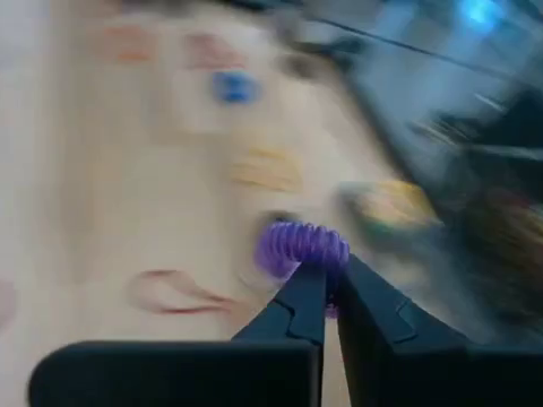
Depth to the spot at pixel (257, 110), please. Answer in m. 0.472
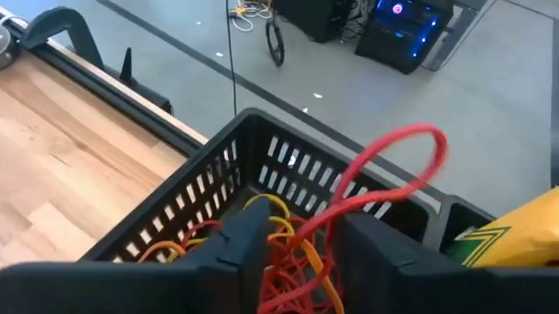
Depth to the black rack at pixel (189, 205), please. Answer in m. 0.140
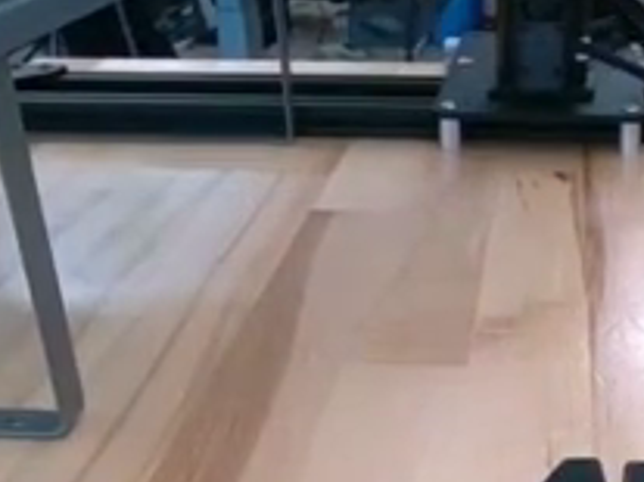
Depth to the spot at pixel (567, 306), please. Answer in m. 0.407
